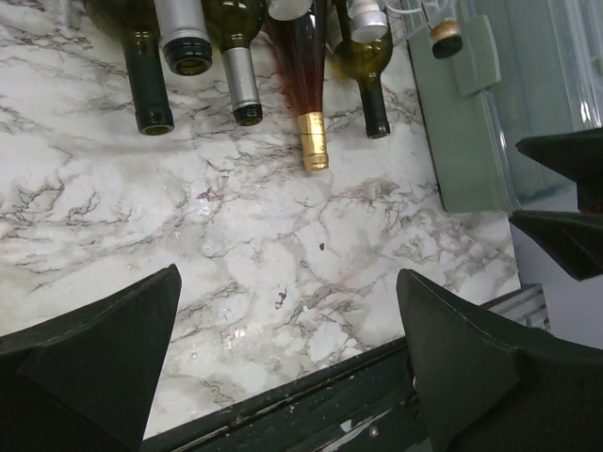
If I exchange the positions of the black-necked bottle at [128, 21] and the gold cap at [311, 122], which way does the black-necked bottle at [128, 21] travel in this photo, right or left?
right
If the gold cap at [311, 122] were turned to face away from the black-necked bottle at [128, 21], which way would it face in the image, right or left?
right
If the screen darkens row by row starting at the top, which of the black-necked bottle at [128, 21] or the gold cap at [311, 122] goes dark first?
the black-necked bottle
